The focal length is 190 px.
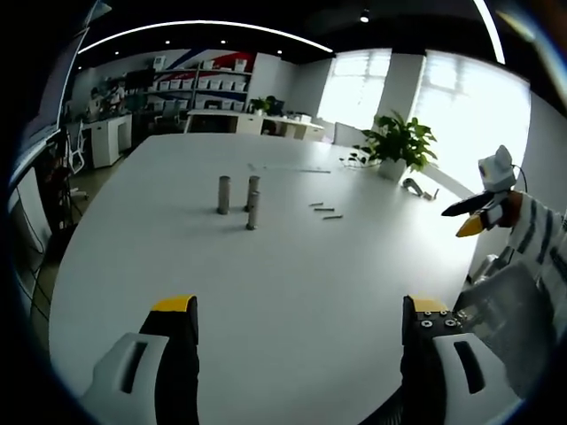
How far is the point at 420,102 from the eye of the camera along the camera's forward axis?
6.240ft

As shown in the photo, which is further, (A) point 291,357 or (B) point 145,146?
(B) point 145,146

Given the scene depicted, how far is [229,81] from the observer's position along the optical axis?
3.798m

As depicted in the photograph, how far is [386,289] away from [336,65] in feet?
15.555

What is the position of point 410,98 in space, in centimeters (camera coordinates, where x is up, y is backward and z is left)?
(172.0, -194.7, -165.8)

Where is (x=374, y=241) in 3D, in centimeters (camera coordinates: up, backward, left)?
(-5.0, -35.6, -15.8)

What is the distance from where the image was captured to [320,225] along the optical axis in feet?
1.180

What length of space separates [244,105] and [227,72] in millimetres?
1165

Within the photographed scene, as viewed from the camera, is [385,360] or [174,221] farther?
[174,221]

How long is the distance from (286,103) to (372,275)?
5907 millimetres

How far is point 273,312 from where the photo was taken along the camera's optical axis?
18.8 cm

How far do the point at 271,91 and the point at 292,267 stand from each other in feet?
18.861

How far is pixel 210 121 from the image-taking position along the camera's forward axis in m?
4.062

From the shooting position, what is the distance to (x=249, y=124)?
2.626 metres

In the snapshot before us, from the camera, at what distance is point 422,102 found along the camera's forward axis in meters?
1.878

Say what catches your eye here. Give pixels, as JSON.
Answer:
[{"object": "pins", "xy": [253, 188]}]

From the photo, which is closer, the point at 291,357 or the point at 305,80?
the point at 291,357

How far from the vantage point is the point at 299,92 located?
451.8 centimetres
